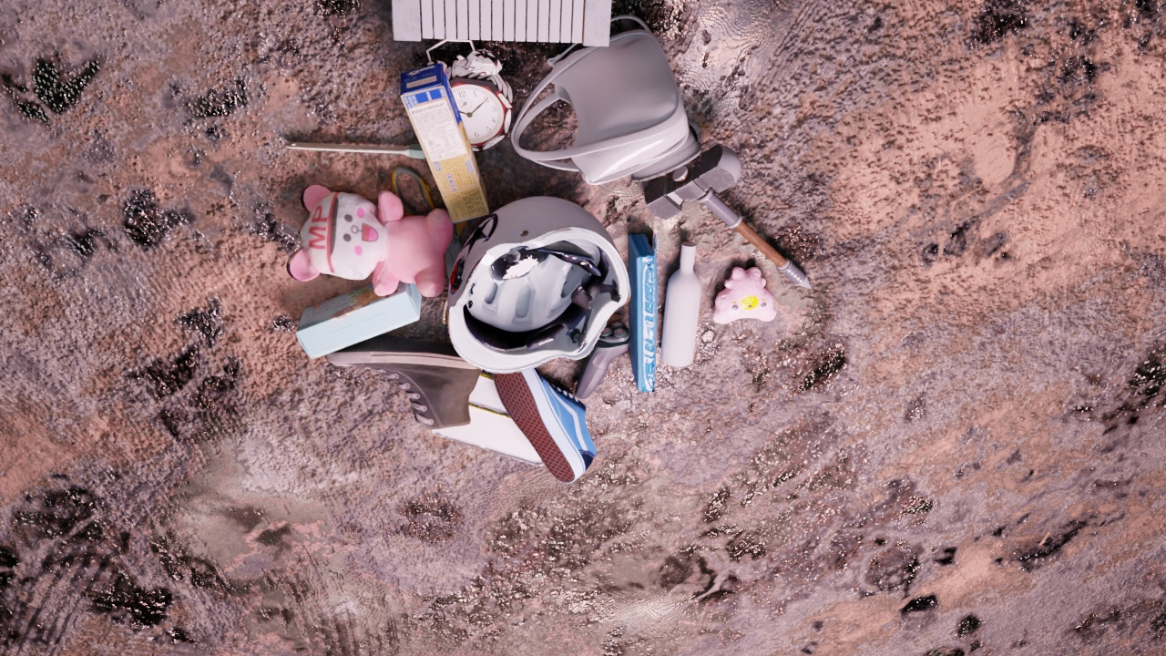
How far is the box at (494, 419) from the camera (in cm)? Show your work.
Edge pixels: (432, 430), (542, 463)
Actual size ≈ 18.5 cm
Size in pixels = √((542 − 432)² + (463 − 430)²) = 115 px
Focal length ≈ 840 px
Distance from the camera = focal length × actual size / size in pixels = 840 × 18.5 / 115 = 135.1 cm
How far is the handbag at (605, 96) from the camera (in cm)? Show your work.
Edge pixels: (514, 148), (678, 87)
Actual size ≈ 22.7 cm
Size in pixels = √((678 − 514)² + (148 − 87)²) = 175 px
Distance from the camera = focal length × actual size / size in pixels = 840 × 22.7 / 175 = 109.0 cm
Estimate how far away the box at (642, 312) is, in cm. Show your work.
Edge pixels: (642, 234), (642, 391)
Actual size ≈ 23.8 cm
Size in pixels = 391 − 234 = 157 px
Distance from the camera = focal length × actual size / size in pixels = 840 × 23.8 / 157 = 127.3 cm
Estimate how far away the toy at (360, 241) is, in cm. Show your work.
Edge pixels: (300, 229), (445, 256)
Actual size ≈ 20.2 cm
Size in pixels = √((445 − 300)² + (256 − 229)²) = 147 px
Distance from the camera = focal length × actual size / size in pixels = 840 × 20.2 / 147 = 115.4 cm
